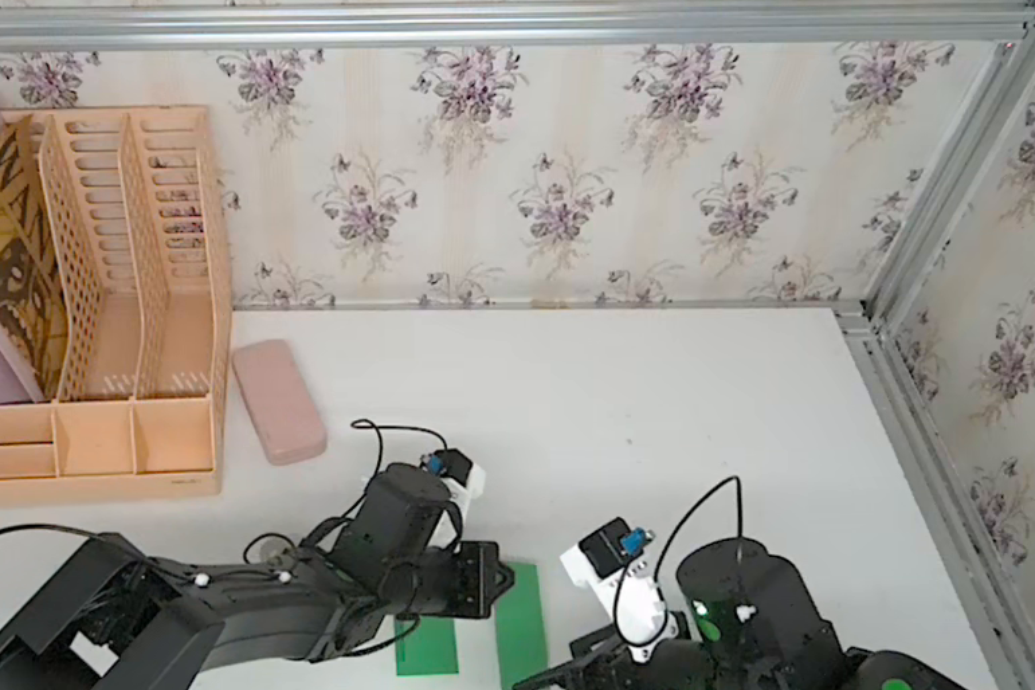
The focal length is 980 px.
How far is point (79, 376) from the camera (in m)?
1.11
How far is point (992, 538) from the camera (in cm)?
108.2
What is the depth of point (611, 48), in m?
1.04
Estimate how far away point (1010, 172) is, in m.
1.05
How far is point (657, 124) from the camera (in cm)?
109.4
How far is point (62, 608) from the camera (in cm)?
52.8
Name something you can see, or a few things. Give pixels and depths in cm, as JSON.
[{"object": "yellow black patterned book", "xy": [2, 231], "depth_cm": 100.0}]
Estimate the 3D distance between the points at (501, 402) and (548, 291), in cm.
20.0
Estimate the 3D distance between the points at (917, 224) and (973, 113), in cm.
15.4
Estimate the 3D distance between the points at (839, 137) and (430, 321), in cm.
51.5
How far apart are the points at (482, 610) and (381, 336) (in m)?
0.48
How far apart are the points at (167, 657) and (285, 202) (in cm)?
75.1
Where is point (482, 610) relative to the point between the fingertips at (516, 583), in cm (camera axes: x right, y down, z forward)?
-4.2, 0.3, -10.4
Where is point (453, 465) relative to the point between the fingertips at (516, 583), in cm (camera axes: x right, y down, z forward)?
-6.3, -11.4, -4.5
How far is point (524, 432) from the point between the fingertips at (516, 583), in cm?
22.4
